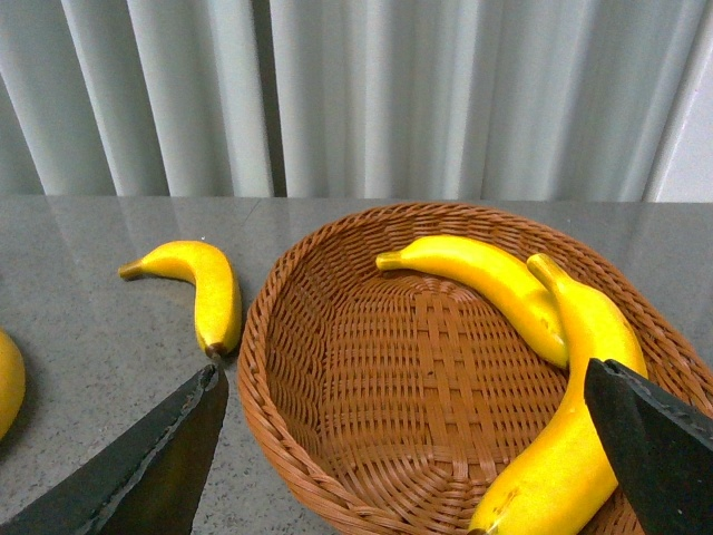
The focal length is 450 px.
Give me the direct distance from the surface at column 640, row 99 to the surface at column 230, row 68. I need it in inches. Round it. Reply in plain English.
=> Best guess: 21 inches.
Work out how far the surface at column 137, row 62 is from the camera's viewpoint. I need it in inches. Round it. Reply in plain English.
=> About 23 inches.
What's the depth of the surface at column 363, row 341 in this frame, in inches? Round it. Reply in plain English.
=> Depth: 13 inches.
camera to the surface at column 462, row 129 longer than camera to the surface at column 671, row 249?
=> yes
